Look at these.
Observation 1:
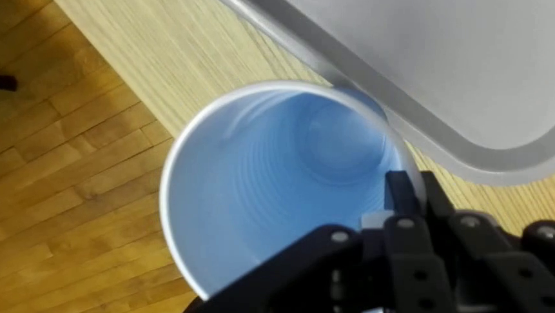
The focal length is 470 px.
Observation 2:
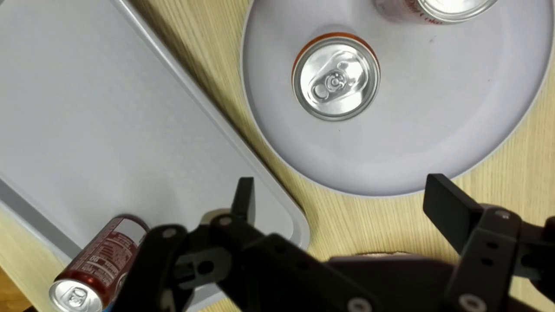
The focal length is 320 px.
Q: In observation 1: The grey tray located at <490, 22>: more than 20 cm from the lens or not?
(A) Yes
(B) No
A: A
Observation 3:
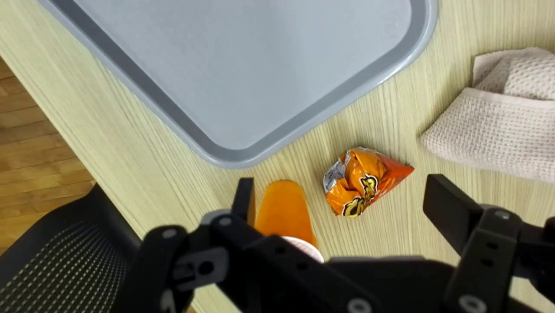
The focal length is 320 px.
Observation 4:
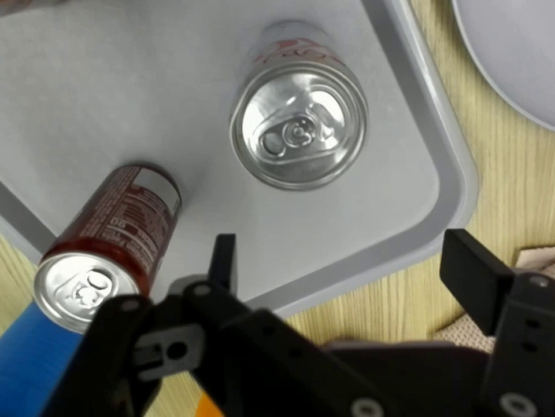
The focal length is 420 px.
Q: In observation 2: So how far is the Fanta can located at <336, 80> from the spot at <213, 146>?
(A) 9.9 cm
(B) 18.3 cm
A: B
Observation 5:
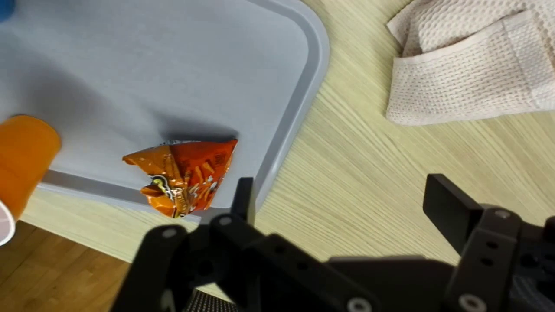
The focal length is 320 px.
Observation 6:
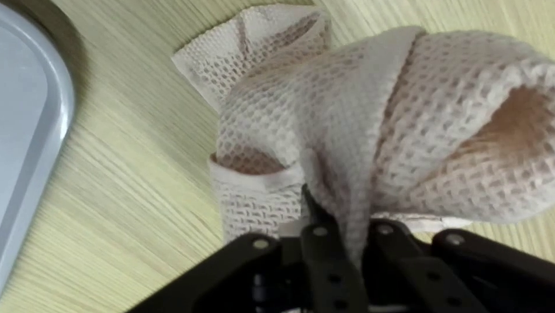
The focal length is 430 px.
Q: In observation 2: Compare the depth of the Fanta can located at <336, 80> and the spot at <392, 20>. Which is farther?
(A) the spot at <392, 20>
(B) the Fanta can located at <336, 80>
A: A
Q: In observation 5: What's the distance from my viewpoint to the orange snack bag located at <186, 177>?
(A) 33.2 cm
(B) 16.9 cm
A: A
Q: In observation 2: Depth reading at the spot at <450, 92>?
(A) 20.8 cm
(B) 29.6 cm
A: B
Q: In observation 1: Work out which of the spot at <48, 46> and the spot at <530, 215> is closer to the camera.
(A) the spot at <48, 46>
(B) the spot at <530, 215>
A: B
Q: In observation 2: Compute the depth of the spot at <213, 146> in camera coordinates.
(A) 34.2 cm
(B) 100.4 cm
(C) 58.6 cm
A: A
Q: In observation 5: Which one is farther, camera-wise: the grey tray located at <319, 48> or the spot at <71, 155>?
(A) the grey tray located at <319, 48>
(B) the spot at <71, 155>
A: B
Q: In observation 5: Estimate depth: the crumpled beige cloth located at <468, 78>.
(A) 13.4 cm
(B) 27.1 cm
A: B
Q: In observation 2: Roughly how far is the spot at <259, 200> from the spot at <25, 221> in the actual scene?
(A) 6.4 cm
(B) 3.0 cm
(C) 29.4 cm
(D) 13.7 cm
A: C
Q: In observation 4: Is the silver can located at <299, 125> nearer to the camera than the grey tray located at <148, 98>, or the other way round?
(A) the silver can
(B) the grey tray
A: A
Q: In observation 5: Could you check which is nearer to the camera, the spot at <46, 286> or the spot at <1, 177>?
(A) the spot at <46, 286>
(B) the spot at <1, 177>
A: B
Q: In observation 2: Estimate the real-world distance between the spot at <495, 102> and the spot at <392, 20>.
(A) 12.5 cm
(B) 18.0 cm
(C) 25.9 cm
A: A
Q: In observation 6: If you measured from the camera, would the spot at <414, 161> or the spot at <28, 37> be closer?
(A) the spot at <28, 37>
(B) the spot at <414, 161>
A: B
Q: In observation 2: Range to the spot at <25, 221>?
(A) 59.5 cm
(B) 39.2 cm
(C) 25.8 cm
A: B
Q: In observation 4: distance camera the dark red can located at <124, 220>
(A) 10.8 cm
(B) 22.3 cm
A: B
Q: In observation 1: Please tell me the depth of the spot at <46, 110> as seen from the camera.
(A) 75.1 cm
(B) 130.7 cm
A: B
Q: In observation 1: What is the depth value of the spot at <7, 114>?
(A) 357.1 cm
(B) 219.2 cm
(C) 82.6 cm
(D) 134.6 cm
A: D
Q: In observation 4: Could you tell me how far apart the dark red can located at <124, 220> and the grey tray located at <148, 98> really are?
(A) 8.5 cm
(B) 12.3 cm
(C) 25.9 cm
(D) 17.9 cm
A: A
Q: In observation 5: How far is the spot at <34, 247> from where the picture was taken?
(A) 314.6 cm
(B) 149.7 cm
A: B
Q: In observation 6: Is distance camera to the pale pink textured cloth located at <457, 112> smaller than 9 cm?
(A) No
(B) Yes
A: A
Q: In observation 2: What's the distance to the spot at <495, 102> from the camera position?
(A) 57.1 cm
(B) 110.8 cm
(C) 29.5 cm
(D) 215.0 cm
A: C
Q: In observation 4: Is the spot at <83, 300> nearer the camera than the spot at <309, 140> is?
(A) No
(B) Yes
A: A
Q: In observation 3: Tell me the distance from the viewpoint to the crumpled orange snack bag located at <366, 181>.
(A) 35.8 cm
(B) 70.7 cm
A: A
